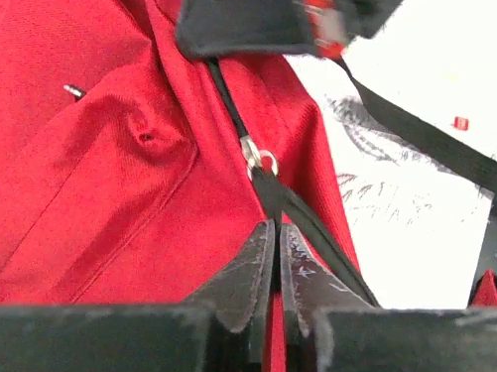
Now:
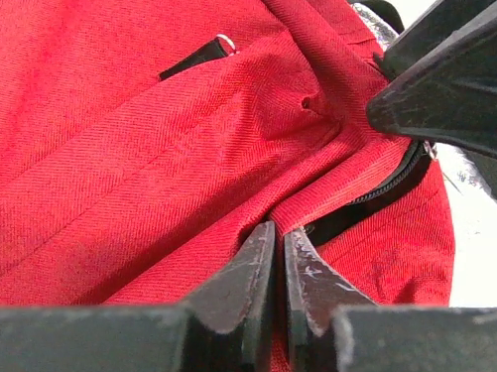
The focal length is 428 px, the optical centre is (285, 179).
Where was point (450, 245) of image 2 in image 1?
[334, 202]
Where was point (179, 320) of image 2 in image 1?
on the gripper
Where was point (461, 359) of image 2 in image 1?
on the gripper
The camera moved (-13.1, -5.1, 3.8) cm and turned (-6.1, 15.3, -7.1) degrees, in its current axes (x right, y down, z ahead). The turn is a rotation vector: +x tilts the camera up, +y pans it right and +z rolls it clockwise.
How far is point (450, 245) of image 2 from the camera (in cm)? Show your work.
Match in image 1: (334, 202)
Lens distortion: small
Corrected for the turn = (334, 202) rotated by (6.1, -15.3, 7.1) degrees = (219, 155)
Shift in x = 219 - 450 = -231 px
Pixels from centre = 219 - 285 = -66 px
Depth = (focal length * move right - pixels from centre * move ahead) / shift = (428 * (-13.1) - (-66) * 3.8) / (-231) = (-5606.8 - (-250.8)) / (-231) = -5356 / (-231) = 23.2 cm
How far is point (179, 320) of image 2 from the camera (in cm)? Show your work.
Match in image 1: it moves with the camera, so can't triangulate
Depth: about 3.6 cm
